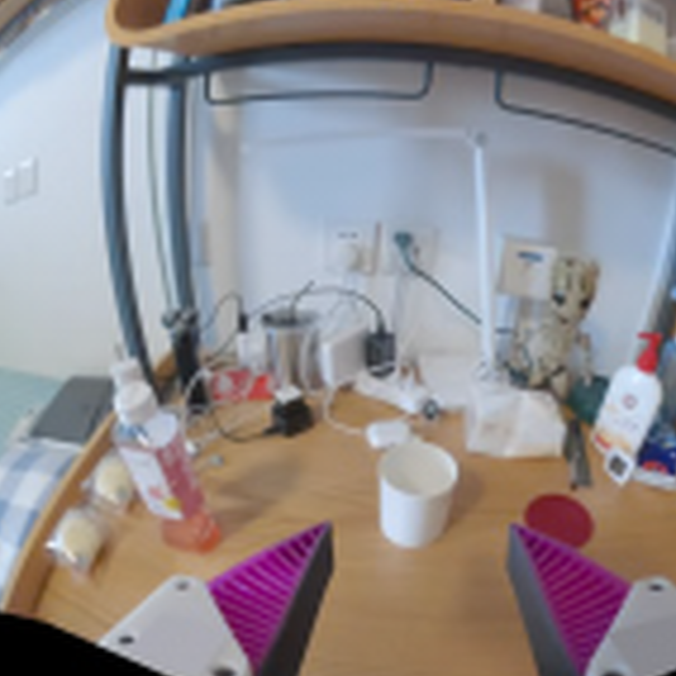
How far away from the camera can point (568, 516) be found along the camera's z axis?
1.308ft

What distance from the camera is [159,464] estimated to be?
325 millimetres

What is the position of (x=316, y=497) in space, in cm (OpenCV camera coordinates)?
(-3.0, 18.5, 46.4)

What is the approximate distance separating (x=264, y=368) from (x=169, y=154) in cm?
38.5

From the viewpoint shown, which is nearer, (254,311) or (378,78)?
(378,78)

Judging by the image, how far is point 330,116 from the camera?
560 mm

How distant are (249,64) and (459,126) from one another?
309 mm

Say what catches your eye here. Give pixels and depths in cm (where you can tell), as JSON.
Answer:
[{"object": "white cup", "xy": [416, 492]}, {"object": "bottle", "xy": [164, 459], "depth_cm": 32.7}, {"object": "desk", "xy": [407, 654], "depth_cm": 28.4}]

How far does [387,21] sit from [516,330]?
1.680 feet

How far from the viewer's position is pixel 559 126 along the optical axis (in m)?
0.499

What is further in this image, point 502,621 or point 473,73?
point 473,73

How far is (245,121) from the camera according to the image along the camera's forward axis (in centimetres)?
58.3

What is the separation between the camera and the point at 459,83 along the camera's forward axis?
504mm

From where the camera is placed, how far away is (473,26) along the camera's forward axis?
11.47 inches

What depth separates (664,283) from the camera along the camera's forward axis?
544 mm

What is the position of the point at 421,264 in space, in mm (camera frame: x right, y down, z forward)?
(128, -117, 640)

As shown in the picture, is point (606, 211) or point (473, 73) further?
point (606, 211)

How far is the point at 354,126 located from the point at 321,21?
0.813 ft
